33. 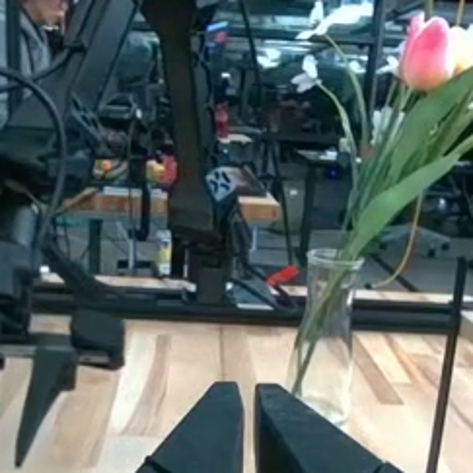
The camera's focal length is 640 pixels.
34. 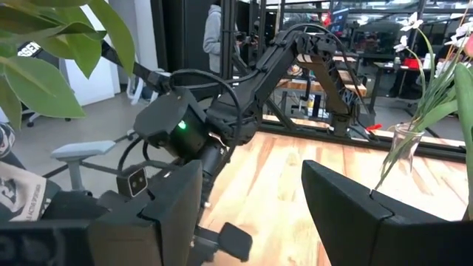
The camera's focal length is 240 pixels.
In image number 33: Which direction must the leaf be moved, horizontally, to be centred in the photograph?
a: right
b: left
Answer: b
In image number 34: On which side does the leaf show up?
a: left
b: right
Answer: a
